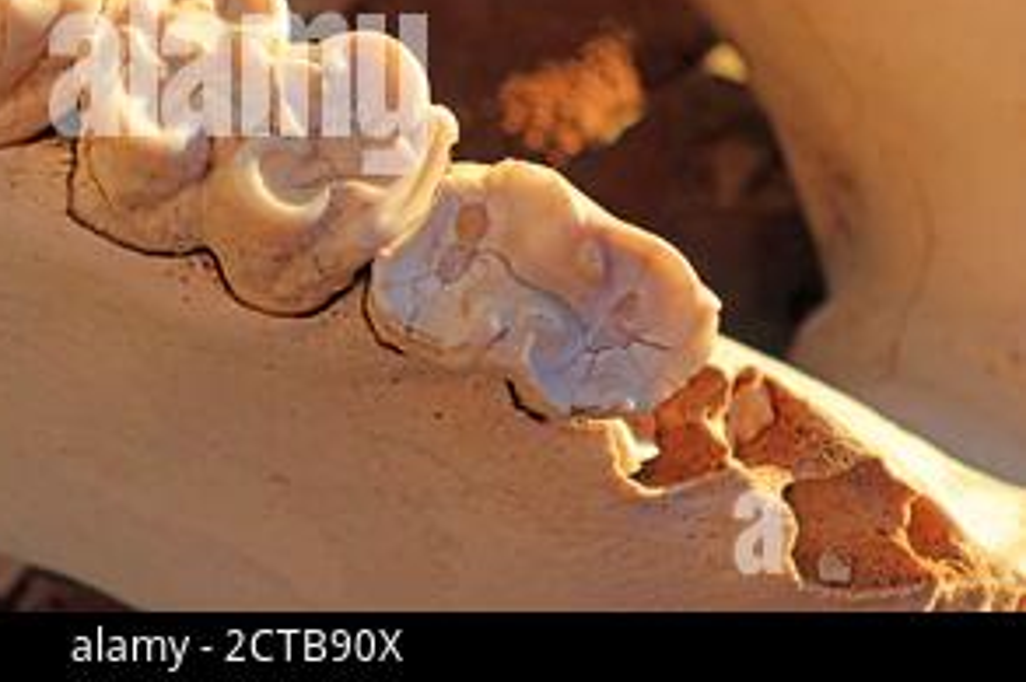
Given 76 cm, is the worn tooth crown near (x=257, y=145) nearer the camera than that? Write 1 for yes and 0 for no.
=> 1
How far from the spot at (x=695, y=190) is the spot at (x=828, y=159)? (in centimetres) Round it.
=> 6
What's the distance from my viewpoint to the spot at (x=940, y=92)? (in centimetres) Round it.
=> 47
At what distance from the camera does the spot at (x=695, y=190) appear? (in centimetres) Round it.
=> 57
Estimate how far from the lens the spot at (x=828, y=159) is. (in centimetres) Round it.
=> 51
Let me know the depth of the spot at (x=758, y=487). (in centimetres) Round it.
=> 42
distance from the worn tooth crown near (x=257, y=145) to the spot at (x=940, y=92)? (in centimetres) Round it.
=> 13
